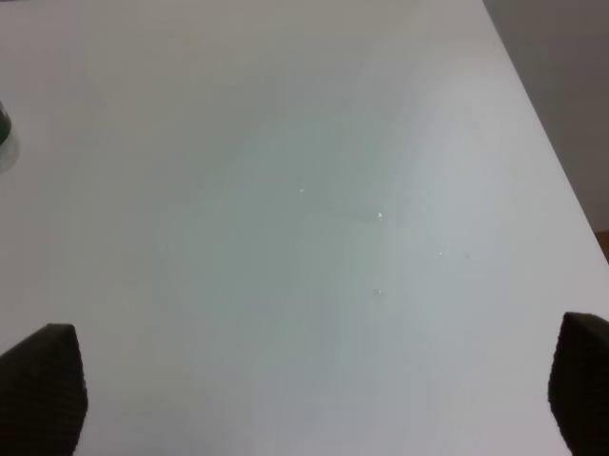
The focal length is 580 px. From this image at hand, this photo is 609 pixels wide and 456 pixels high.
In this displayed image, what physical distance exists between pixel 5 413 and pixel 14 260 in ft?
1.072

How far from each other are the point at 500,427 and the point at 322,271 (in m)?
0.144

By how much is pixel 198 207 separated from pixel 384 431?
0.201 metres

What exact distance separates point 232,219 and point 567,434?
1.047 ft

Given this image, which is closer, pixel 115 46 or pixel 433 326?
pixel 433 326

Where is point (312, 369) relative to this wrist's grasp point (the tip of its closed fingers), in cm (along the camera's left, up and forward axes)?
(-0.1, -5.4, 22.7)

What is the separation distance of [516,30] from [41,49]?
1.742 feet

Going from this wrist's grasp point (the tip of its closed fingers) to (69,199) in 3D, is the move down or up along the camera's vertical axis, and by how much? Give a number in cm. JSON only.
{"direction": "up", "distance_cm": 5.1}

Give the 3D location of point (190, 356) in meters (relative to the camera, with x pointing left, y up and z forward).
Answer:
(0.069, -0.077, 0.347)

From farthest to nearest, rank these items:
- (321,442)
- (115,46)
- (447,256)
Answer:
(115,46) > (447,256) > (321,442)

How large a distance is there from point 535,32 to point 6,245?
2.070 ft

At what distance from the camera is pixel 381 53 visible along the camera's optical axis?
0.557 meters

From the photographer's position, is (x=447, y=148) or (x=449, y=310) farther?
(x=447, y=148)

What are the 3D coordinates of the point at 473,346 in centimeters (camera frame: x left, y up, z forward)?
(-10.4, -7.4, 36.4)

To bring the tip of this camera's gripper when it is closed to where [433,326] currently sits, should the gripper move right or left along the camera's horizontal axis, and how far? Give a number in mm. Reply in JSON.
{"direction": "right", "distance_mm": 78}

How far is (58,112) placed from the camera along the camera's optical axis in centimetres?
47.4

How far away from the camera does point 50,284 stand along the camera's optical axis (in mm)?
372

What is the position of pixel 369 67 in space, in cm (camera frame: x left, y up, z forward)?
(-5.9, 15.0, 54.2)

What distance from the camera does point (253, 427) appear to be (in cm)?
32.3

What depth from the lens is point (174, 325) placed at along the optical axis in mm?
359

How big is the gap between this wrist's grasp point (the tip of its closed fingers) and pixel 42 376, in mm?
52

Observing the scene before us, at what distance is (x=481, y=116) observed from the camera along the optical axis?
50.8 cm

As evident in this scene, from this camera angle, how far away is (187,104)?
49.2 centimetres

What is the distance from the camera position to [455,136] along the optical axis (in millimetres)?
489

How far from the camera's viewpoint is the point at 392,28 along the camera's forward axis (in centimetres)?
58.5

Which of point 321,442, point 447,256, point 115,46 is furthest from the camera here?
point 115,46

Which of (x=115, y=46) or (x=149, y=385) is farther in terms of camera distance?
(x=115, y=46)
